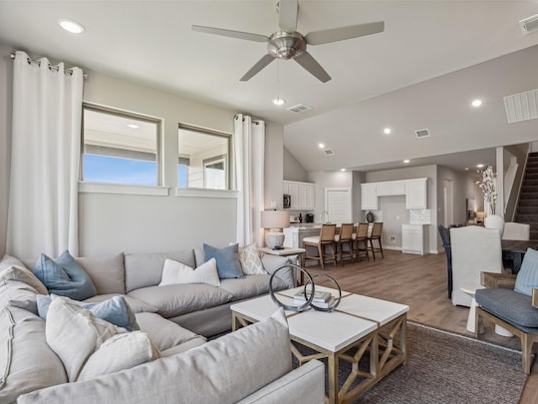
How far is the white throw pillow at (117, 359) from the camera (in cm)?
87.6
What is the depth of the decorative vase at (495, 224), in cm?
367.8
